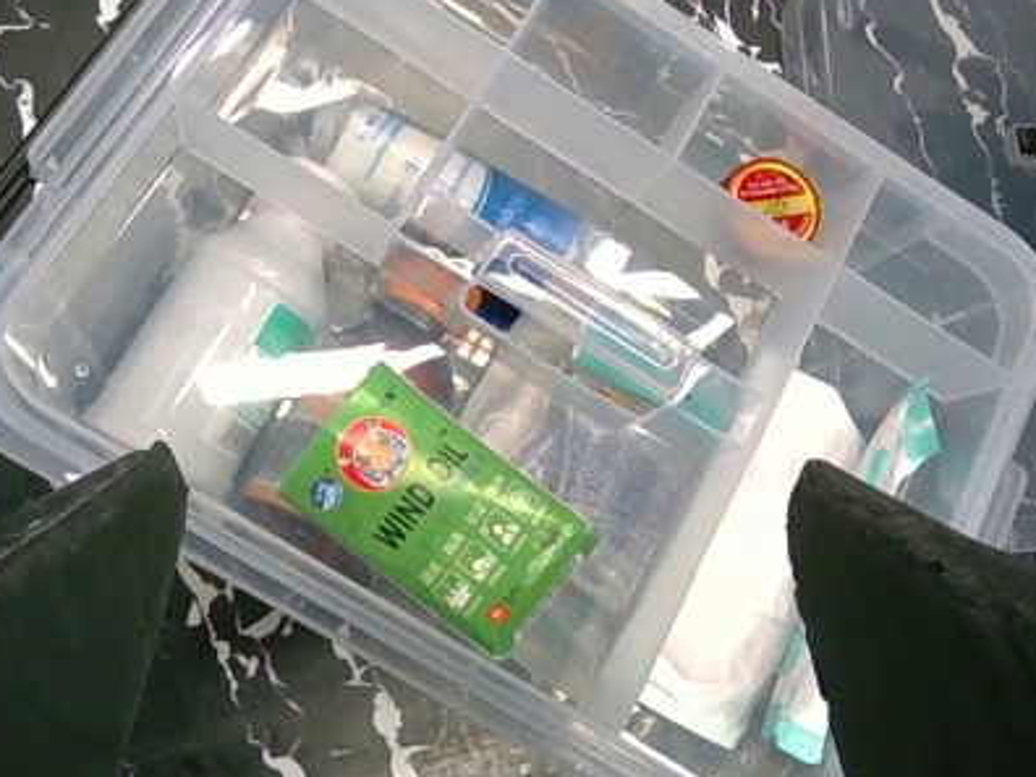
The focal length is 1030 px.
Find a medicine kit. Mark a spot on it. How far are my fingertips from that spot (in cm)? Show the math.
Where the fingertips would meet: at (478, 483), depth ≈ 14.9 cm
Medicine kit: at (490, 291), depth ≈ 22.5 cm
Ahead = object depth - fingertip depth = 22.5 - 14.9 = 7.6 cm
Right of the fingertips ≈ 0.2 cm
Down from the fingertips ≈ -3.2 cm
Total distance = √(ahead² + right² + down²) = √(7.6² + 0.2² + (-3.2)²) = 8.2 cm
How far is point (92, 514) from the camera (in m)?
0.119
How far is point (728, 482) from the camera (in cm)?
22.5
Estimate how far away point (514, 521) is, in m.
0.207
